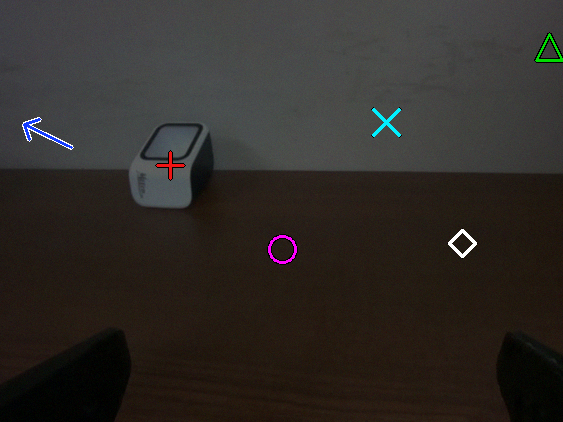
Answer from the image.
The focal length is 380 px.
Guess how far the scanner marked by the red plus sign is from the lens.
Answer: 0.53 metres
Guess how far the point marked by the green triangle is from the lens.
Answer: 0.48 metres
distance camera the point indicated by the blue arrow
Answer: 0.69 metres
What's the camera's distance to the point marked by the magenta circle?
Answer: 0.44 metres
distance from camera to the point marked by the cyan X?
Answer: 0.58 metres
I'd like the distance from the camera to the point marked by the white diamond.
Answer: 0.43 metres
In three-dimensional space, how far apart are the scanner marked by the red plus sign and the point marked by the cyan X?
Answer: 0.32 metres
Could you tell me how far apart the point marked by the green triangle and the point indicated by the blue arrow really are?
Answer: 0.84 metres
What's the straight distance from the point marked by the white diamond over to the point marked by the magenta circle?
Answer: 0.21 metres
